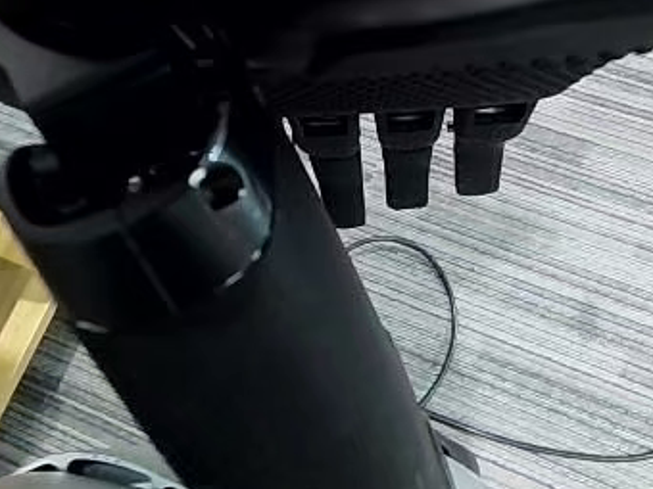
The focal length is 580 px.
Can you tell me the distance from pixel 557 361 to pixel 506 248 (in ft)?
0.402

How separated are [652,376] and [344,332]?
0.562 m

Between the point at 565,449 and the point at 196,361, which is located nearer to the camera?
the point at 196,361

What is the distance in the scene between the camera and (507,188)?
60.8cm

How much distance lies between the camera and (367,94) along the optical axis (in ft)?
0.232

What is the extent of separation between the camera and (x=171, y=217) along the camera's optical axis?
62 mm

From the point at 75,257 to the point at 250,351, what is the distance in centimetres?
2.2

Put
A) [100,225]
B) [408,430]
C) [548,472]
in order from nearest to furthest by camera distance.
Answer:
[100,225] < [408,430] < [548,472]

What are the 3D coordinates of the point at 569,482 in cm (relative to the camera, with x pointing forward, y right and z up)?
(52.2, 22.2, -21.8)

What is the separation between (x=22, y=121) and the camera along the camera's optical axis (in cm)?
71.6

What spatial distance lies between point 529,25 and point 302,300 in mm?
39

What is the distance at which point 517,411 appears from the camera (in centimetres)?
54.6

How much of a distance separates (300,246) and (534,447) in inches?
21.17

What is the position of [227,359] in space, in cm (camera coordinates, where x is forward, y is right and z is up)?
(6.8, -1.2, -1.4)

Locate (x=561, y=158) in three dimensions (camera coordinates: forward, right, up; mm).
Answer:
(608, 247, 91)

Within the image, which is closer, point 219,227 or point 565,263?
point 219,227

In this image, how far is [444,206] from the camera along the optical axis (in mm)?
613

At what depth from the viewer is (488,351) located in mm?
566

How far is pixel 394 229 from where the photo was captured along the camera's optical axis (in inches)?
24.22

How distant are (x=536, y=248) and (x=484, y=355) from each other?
123mm

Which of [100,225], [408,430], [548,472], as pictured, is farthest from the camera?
[548,472]

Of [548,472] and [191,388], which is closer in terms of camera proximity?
[191,388]

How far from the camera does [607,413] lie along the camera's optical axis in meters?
0.533
